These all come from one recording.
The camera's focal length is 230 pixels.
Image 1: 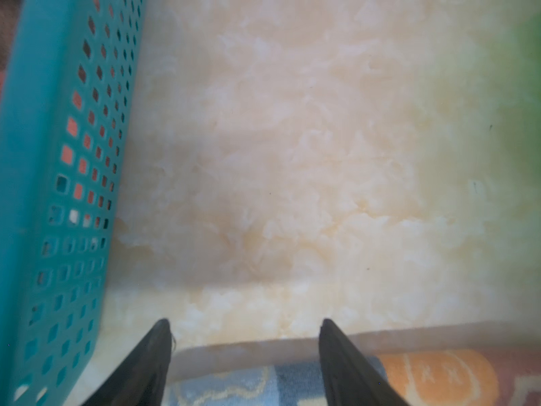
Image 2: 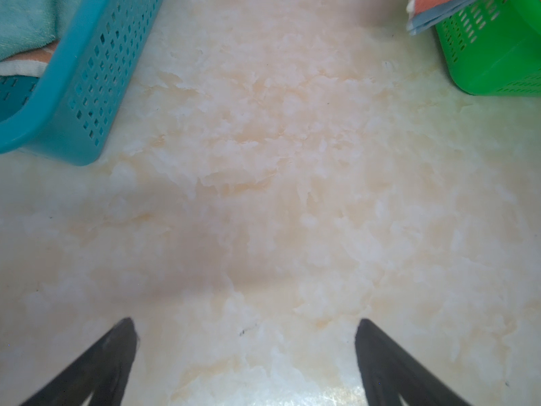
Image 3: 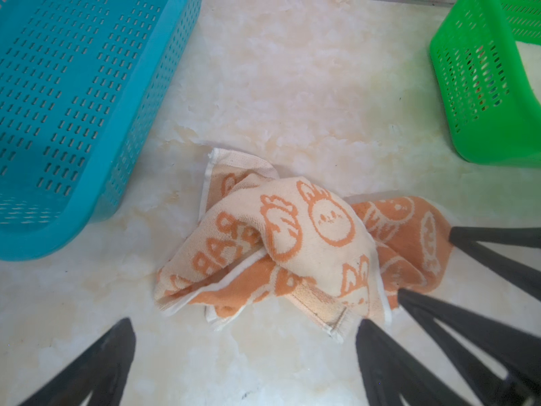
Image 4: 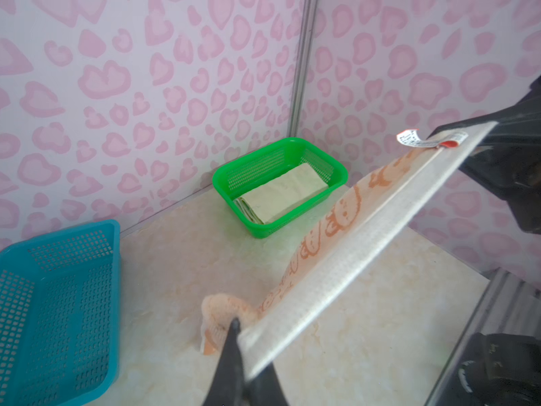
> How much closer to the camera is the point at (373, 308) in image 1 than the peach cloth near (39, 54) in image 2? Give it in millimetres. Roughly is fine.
27 mm
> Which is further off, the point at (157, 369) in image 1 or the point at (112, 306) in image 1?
The point at (112, 306) in image 1
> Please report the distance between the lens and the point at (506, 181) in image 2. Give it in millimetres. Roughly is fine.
Around 288 mm
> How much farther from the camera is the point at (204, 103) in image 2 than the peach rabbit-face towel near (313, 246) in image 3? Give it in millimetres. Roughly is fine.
54 mm
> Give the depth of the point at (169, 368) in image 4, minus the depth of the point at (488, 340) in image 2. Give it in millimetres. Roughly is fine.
202 mm
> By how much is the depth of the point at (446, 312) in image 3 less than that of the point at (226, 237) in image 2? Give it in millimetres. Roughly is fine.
54 mm
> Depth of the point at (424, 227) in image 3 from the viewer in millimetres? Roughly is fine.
Around 262 mm
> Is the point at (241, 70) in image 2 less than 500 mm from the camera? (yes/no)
Yes
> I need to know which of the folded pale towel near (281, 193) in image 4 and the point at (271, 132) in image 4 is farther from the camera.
The point at (271, 132) in image 4
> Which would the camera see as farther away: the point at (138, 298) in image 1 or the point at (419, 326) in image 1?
The point at (419, 326) in image 1
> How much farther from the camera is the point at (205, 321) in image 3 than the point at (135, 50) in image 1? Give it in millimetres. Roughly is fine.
54 mm
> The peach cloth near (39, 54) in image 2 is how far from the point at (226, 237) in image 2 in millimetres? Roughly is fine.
Around 238 mm
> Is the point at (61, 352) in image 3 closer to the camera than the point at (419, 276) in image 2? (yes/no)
Yes
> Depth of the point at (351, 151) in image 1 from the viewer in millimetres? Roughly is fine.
Around 176 mm
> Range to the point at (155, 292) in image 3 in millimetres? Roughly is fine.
Around 199 mm
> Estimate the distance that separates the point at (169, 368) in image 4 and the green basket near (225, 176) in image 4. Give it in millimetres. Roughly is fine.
Around 479 mm
